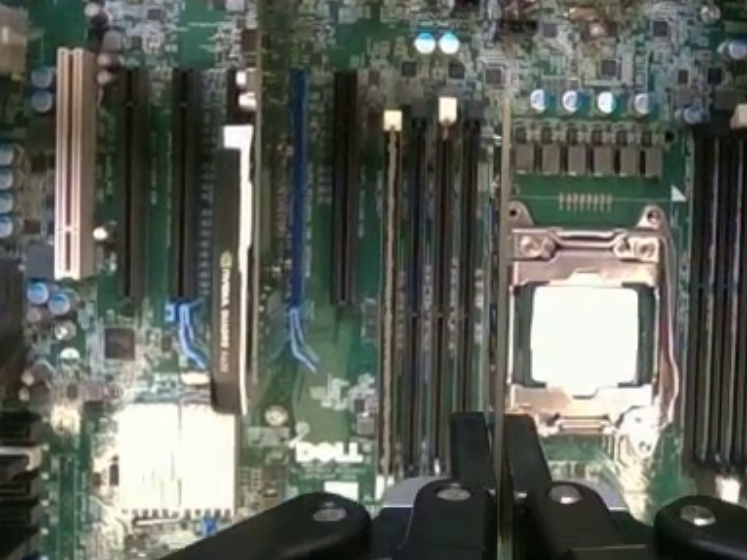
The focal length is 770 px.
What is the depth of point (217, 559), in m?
0.09
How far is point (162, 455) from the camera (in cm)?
29.5
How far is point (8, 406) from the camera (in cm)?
29.5
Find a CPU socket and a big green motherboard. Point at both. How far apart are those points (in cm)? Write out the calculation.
CPU socket: pixel (593, 354), depth ≈ 30.3 cm
Big green motherboard: pixel (320, 211), depth ≈ 30.2 cm
Gap across the image ≈ 12.1 cm
Depth gap = 30.3 − 30.2 = 0.1 cm
Distance = √(gap across the image² + depth gap²) = √(12.1² + 0.1²) = 12.1 cm
